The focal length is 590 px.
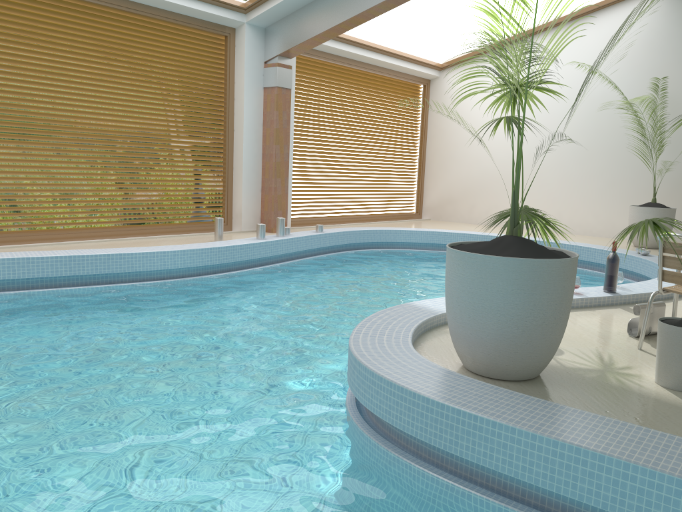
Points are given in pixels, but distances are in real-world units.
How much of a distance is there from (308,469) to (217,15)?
7274 mm

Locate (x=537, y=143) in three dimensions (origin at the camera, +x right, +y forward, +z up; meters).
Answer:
(3.77, 11.34, 2.15)

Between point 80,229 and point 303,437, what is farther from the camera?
point 80,229

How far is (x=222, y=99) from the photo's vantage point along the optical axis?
9.01m

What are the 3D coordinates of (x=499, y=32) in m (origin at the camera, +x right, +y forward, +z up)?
(0.77, 2.87, 1.08)

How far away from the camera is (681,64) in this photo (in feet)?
31.7

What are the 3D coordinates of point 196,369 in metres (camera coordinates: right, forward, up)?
(-0.91, 3.69, -0.71)

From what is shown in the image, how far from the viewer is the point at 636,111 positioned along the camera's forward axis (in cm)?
867

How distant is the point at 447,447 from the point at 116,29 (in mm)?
7235

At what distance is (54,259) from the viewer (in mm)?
5689

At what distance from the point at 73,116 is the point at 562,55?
27.7 ft

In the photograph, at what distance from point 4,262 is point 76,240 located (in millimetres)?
1877

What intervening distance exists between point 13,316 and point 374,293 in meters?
3.32

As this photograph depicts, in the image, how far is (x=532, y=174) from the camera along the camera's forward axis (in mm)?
11451

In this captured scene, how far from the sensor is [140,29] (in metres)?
7.92

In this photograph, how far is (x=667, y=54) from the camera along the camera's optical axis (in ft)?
32.1

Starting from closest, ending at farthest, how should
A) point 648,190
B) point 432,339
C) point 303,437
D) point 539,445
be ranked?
point 539,445 < point 303,437 < point 432,339 < point 648,190

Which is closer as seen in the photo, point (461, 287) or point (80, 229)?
point (461, 287)

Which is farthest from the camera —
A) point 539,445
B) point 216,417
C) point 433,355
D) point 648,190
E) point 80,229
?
point 648,190

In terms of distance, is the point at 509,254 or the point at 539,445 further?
the point at 509,254

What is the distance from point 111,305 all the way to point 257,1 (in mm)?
5069

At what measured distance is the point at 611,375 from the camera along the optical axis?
3125 millimetres

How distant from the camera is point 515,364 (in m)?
2.89
